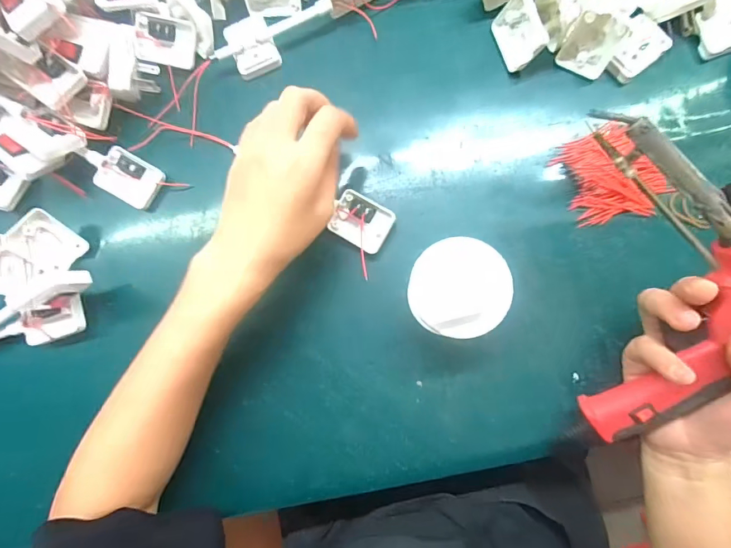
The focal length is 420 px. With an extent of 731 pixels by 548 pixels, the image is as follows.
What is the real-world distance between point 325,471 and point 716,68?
459 mm

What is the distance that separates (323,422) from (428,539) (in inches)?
5.45

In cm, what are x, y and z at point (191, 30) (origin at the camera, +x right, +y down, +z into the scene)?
(-15.3, -21.3, 37.1)

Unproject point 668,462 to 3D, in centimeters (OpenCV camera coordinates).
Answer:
(20.9, 13.0, 29.3)

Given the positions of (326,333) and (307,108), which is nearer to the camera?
(307,108)

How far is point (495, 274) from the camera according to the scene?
0.915ft

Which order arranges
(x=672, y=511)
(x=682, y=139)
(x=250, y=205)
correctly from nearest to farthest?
1. (x=250, y=205)
2. (x=672, y=511)
3. (x=682, y=139)

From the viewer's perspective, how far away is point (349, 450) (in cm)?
33.6

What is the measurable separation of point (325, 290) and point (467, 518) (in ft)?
0.796

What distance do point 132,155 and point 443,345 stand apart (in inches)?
12.12

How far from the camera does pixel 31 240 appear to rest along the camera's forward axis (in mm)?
343

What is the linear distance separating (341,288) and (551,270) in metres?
0.172

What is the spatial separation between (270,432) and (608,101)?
39.2 cm

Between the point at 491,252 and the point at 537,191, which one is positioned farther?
the point at 537,191

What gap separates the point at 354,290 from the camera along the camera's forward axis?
1.138 ft

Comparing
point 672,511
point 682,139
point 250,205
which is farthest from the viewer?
point 682,139

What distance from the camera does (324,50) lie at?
375 millimetres

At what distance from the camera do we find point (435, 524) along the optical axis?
38.0 cm

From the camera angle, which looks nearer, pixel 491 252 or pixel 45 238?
pixel 491 252

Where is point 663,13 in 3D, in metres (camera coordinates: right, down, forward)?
(0.238, -0.208, 0.338)

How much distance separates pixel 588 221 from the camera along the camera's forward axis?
0.341 meters

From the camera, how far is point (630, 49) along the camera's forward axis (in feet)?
1.117

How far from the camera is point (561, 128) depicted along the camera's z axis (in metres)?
0.356
